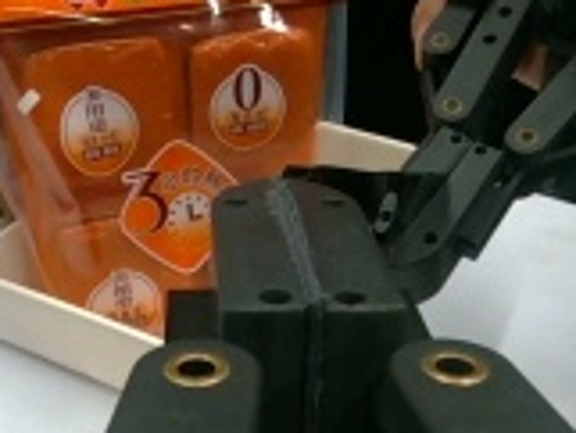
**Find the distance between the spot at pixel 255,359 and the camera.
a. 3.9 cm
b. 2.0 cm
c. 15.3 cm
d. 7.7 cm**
d

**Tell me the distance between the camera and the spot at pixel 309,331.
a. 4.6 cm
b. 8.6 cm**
b

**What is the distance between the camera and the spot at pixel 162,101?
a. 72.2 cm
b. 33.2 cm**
b

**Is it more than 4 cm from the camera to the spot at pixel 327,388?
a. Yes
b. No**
a

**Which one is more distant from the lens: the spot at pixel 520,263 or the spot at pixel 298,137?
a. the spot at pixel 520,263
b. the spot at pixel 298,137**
a

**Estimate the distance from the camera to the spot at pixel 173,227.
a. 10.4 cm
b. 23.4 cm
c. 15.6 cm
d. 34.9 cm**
d

